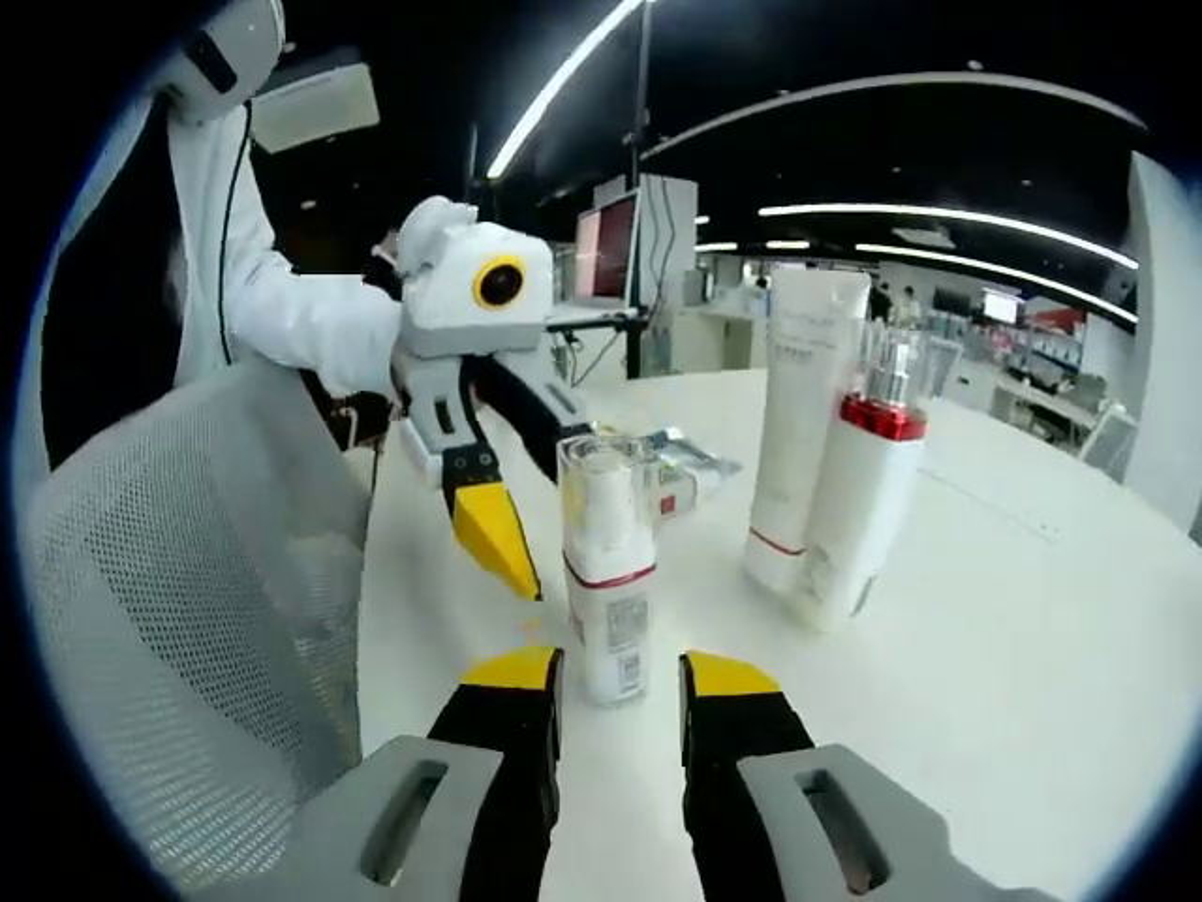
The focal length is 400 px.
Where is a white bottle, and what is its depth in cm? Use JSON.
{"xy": [603, 468], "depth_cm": 11.7}
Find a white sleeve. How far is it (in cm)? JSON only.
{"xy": [331, 327], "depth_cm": 22.6}
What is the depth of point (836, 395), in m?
0.172
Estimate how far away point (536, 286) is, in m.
0.183
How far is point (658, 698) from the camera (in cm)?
16.6
